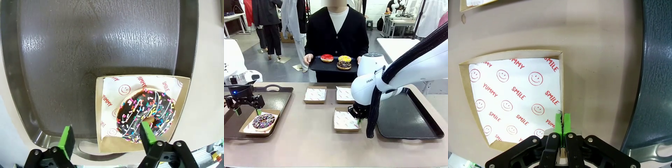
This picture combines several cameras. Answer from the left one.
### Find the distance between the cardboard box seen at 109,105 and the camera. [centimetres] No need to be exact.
18 centimetres

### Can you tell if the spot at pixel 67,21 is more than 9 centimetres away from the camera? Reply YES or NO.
YES

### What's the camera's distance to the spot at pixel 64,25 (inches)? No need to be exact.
6 inches

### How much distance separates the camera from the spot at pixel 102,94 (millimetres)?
166 millimetres

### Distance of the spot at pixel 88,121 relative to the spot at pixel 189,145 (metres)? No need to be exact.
0.30 metres

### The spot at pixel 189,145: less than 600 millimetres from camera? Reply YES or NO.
YES

